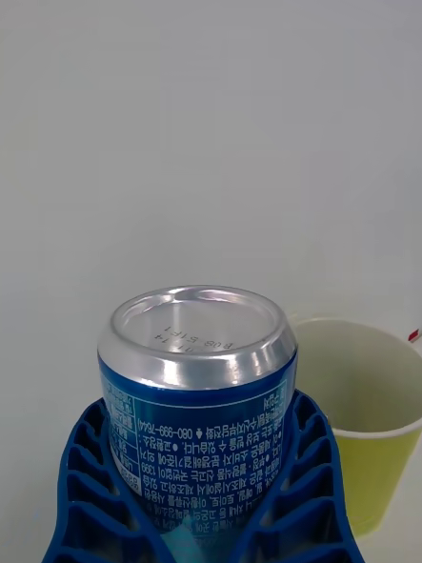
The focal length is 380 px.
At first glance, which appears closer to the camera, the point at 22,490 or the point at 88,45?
the point at 88,45

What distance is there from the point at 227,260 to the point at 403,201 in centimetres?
36.5

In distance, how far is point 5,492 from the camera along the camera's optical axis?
1.172ft

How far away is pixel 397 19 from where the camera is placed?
489 mm

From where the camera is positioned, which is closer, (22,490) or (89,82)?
(89,82)

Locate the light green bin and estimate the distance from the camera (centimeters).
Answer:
(377,444), 39.0 centimeters

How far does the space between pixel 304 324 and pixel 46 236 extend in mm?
388

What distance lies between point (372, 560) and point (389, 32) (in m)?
0.677

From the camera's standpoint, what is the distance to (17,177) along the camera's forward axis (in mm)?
279

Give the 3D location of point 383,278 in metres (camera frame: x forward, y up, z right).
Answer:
(0.651, 0.005, 0.299)

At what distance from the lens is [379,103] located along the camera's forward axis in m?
0.514

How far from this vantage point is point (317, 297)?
1.859ft

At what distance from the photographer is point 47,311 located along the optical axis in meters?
0.324

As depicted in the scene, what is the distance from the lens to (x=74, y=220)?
1.030ft

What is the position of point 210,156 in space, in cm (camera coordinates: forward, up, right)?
(39.1, 13.1, -0.1)

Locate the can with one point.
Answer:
[196,350]

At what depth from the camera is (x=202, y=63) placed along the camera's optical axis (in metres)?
0.356

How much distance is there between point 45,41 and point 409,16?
48.7 centimetres

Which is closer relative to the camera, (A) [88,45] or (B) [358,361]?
(A) [88,45]
